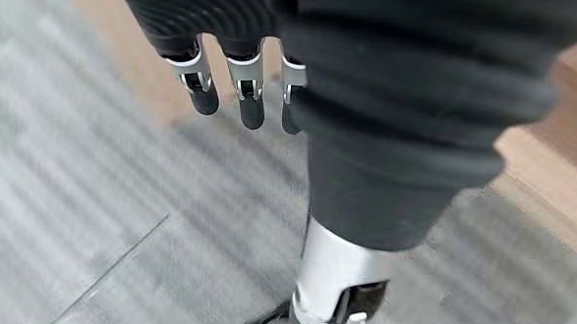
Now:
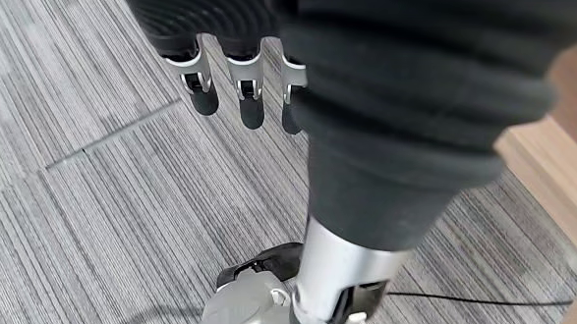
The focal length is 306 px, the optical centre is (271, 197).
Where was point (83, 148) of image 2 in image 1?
[76, 303]
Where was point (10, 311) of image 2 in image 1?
out of view
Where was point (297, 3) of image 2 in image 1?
on the gripper
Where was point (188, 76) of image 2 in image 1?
on the gripper
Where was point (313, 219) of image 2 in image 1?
on the gripper
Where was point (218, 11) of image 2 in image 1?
on the gripper
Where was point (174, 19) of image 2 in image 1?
on the gripper
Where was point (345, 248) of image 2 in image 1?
on the gripper
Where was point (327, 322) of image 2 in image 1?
on the gripper
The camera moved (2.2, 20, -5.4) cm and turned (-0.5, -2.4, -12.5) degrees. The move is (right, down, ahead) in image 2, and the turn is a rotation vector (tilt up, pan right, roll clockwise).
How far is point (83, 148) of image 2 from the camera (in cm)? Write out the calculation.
In image 1: (76, 303)
Lens distortion: small
With the camera's turn undone = (76, 303) rotated by (0.5, 2.4, 12.5) degrees = (77, 255)
Shift in y = 255 - 148 = 107 px
Pixels from centre = 255 - 197 = 58 px
Depth = (focal length * move down - pixels from centre * move ahead) / shift = (306 * 20 - 58 * (-5.4)) / 107 = (6120 - (-313.2)) / 107 = 6433.2 / 107 = 60.1 cm
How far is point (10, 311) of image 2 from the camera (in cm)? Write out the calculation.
In image 1: out of view, so can't triangulate
Depth by eye: about 52.1 cm
